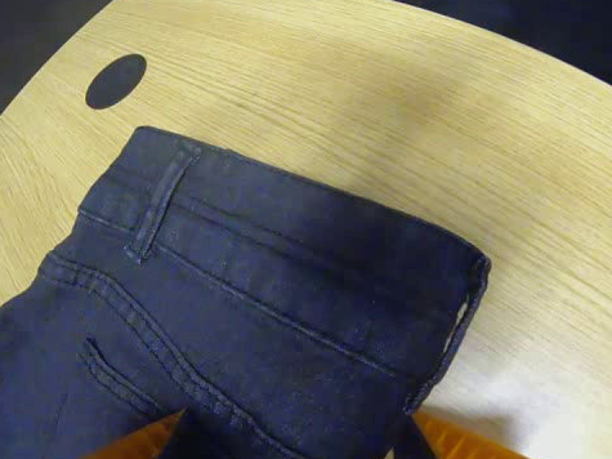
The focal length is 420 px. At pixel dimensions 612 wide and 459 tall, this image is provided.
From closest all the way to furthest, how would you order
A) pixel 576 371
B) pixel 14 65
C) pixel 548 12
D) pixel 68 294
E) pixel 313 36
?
1. pixel 576 371
2. pixel 68 294
3. pixel 313 36
4. pixel 14 65
5. pixel 548 12

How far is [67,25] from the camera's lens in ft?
1.028

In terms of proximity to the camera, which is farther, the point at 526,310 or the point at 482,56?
the point at 482,56

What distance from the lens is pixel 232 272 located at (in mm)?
176

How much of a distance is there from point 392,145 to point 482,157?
0.143 feet

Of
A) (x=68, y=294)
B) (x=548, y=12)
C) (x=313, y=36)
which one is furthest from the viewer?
(x=548, y=12)

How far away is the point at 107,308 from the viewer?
18.5cm

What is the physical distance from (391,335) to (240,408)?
0.223 feet

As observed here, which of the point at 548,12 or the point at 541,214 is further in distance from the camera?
the point at 548,12

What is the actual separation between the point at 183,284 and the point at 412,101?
15.2 centimetres

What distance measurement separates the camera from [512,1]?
52.1cm

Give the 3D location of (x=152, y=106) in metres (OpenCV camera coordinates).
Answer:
(-0.099, -0.092, 0.247)

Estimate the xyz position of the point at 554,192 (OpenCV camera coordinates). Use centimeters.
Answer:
(11.2, -2.0, 16.3)

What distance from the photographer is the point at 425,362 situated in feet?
0.476

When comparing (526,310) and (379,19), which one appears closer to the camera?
(526,310)

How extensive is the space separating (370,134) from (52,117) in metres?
0.254

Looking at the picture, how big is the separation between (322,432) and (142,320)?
9.9 centimetres

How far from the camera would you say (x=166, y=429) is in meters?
0.125

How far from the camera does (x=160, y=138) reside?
0.732ft

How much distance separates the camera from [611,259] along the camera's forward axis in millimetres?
144

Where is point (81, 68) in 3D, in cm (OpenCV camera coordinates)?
(-18.9, -15.9, 29.4)

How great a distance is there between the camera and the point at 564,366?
0.135 metres

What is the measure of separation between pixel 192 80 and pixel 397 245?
0.588ft
